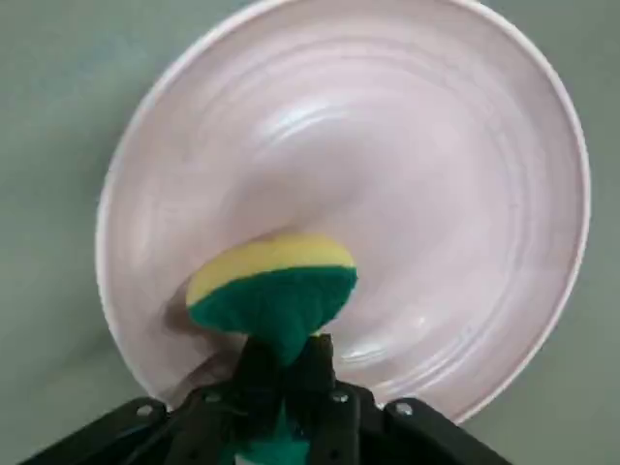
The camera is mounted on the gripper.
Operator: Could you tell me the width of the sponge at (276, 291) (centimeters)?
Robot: 5 centimeters.
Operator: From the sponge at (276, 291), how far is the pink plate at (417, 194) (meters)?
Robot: 0.08 meters.
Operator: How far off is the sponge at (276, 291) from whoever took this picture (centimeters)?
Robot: 14 centimeters.
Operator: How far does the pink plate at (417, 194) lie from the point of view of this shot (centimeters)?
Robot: 17 centimeters.
